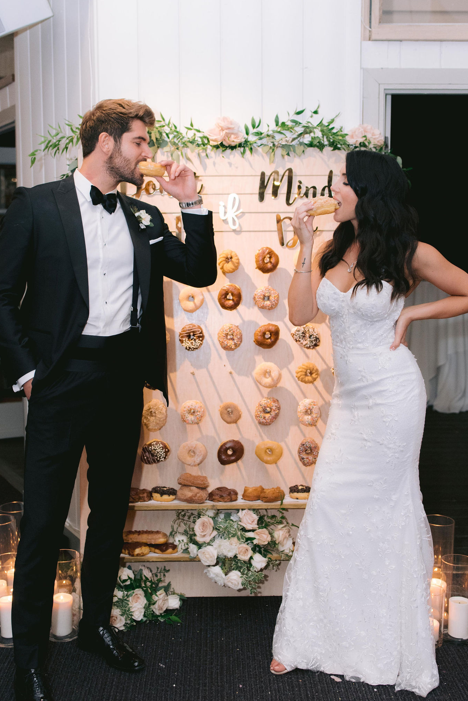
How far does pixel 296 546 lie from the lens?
2.47 metres

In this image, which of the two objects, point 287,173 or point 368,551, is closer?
point 368,551

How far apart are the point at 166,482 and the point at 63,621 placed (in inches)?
27.4

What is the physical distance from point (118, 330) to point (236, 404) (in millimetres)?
847

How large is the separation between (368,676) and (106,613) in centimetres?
98

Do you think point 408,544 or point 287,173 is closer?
point 408,544

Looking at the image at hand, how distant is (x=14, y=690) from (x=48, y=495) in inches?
29.8

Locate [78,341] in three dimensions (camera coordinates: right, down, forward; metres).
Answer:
(-0.51, -0.03, 2.21)

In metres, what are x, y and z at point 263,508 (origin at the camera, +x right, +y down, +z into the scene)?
(0.13, 0.69, 2.93)

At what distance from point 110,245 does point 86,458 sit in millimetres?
947

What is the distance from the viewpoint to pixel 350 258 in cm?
247

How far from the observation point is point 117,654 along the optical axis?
8.13 ft

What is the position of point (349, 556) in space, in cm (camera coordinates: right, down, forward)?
(41, 73, 238)

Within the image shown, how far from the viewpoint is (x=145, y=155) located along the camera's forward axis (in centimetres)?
236

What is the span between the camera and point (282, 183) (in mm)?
2919

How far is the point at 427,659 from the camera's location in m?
2.33

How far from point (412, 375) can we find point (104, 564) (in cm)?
132

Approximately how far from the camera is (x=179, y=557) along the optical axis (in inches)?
115

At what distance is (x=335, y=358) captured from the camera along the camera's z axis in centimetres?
248

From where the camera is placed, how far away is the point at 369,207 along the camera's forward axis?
2.34 metres

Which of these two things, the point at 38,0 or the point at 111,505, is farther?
the point at 38,0
